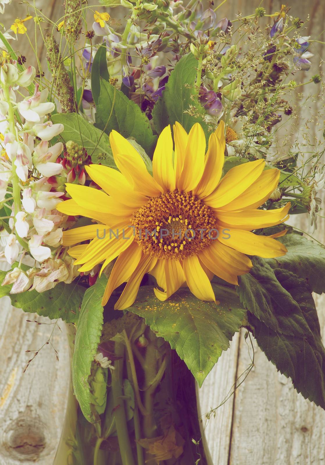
### Guess how far the sunflower center disc at (x=174, y=225) is from the lens. Reply in plain English.
It's about 459 mm away.

### Could you tell me how far apart the sunflower center disc at (x=174, y=225) and the sunflower at (x=173, y=215) really are? Reply in plain English.
~9 mm

### In this picture, how far from the camera is the sunflower at (x=173, y=215)? Reply in plain English.
453 mm from the camera.

